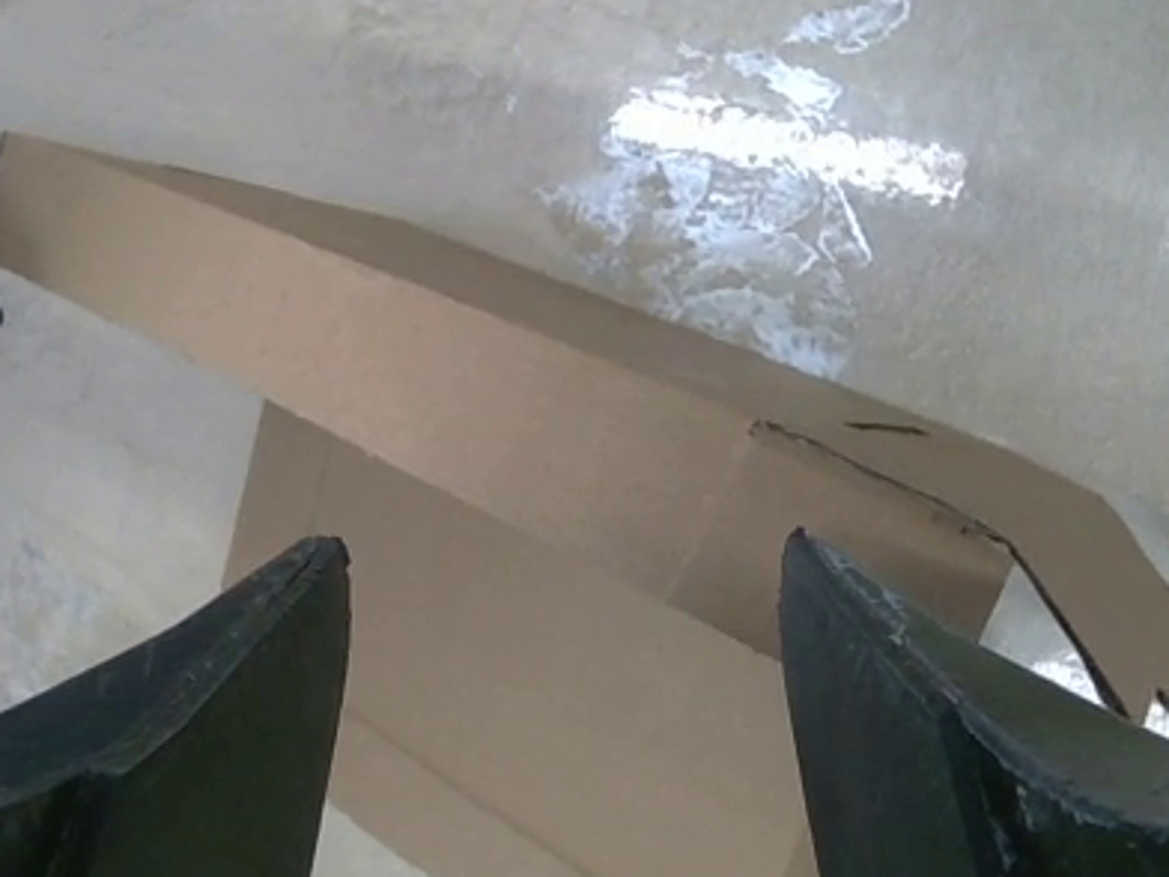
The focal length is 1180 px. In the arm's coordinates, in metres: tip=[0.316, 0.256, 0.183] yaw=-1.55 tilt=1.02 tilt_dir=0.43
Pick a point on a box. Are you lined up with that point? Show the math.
Box: pixel (562, 481)
Going straight down, the gripper lands at: (653, 538)
Offset right in the picture ~ -0.016 m
Offset up in the picture ~ 0.008 m
Picture right, in the arm's axes = (cos(yaw), sin(yaw)) = (cos(-1.55), sin(-1.55)) = (0.021, -1.000)
Picture up, in the arm's axes = (-sin(yaw), cos(yaw)) = (1.000, 0.021)
Move = offset right * picture right + offset up * picture up = -0.016 * (0.021, -1.000) + 0.008 * (1.000, 0.021) = (0.008, 0.016) m
Goal = tip + move = (0.316, 0.256) + (0.008, 0.016) = (0.324, 0.272) m
Distance to move = sqrt(0.008**2 + 0.016**2) = 0.018 m
Lined up (within 0.02 m)? 0.018 < 0.02, so yes
